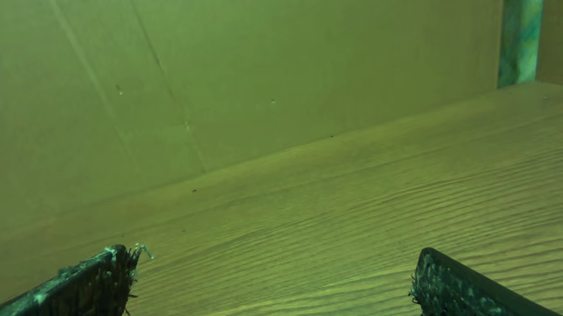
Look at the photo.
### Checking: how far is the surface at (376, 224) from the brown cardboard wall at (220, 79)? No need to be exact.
approx 0.41 m

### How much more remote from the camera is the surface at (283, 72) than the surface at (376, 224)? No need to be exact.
0.23 m, approximately.

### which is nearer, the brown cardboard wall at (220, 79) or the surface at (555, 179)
It's the surface at (555, 179).

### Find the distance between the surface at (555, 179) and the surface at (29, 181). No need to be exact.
Close to 0.96 m.

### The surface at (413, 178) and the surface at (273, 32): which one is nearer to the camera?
I'd say the surface at (413, 178).

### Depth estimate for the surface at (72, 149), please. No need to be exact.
Close to 0.63 m.

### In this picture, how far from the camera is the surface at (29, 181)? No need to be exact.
Somewhere near 0.65 m.

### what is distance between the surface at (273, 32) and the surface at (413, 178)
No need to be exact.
My estimate is 0.37 m.

